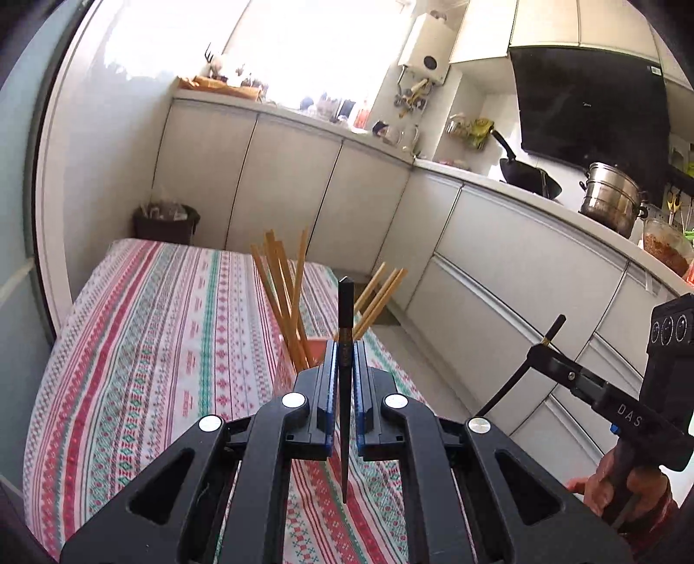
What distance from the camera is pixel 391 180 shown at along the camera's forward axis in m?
1.268

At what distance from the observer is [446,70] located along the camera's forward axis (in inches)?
52.68

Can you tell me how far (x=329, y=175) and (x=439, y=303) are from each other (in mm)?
740

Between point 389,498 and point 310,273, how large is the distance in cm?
56.3

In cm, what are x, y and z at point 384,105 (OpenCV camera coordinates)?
(26.0, -123.0, 153.1)

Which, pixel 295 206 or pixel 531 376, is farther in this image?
pixel 295 206

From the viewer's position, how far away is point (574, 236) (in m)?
0.550

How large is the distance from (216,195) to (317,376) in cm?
115.1

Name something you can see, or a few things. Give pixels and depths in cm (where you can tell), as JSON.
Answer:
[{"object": "bamboo chopsticks", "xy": [284, 303], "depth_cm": 28.0}, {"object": "tabletop", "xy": [142, 312], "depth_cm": 34.5}, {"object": "dark bin", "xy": [167, 223], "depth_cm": 75.7}, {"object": "orange holder", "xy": [319, 346]}, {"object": "white cabinets", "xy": [286, 173], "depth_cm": 107.9}]

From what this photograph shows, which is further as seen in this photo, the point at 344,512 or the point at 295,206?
the point at 295,206

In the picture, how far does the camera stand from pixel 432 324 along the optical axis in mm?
1064

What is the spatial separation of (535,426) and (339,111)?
1868mm

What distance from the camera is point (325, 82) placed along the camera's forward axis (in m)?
1.410

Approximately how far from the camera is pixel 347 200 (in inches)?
49.10

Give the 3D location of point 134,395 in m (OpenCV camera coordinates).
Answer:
(-0.257, 0.134, 0.226)

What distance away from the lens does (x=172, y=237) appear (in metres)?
0.805

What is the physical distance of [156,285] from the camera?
0.412m

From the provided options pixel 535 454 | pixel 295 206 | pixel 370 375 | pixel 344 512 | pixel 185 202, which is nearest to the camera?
pixel 370 375
